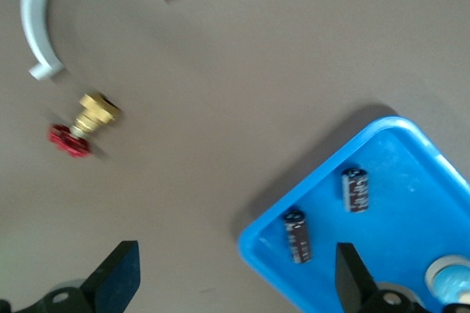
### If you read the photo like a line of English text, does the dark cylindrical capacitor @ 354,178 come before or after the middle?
after

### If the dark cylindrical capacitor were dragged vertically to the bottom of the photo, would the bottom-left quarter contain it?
no

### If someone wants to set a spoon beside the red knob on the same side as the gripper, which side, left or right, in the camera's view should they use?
right

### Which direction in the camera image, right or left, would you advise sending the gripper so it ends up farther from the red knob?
right

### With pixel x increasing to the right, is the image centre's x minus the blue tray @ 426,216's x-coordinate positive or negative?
negative

